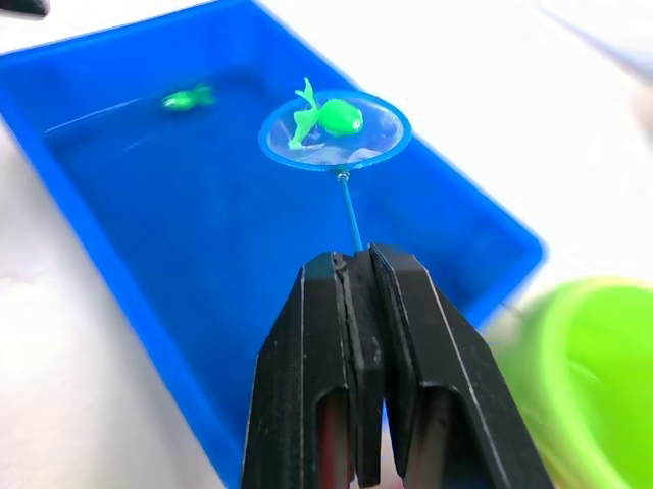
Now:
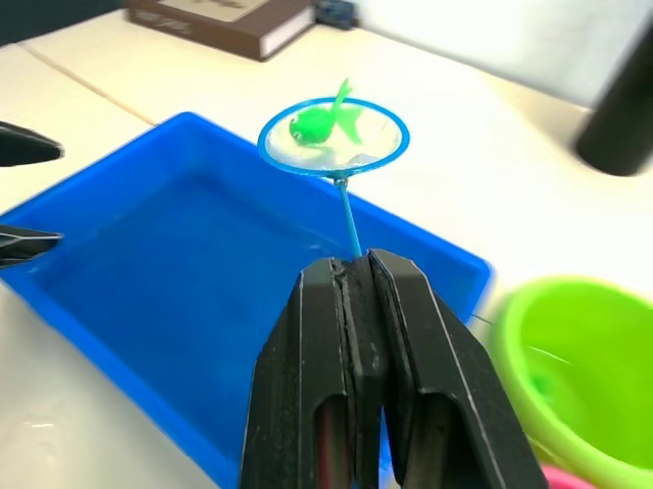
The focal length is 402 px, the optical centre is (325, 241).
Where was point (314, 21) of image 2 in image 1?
out of view
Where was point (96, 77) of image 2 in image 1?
out of view
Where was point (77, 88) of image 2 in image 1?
out of view
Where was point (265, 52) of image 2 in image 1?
out of view
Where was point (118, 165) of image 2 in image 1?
[156, 35]
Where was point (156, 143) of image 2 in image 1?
[203, 21]
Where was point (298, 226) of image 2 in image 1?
hidden
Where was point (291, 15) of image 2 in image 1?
out of view
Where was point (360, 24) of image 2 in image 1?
out of view
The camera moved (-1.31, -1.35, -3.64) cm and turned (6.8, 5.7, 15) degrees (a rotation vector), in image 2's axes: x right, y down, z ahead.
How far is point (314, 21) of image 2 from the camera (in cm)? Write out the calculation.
Match in image 1: out of view, so can't triangulate
Estimated depth ~ 67.5 cm
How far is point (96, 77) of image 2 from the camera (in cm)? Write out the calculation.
Match in image 1: out of view, so can't triangulate
Estimated depth ~ 52.6 cm
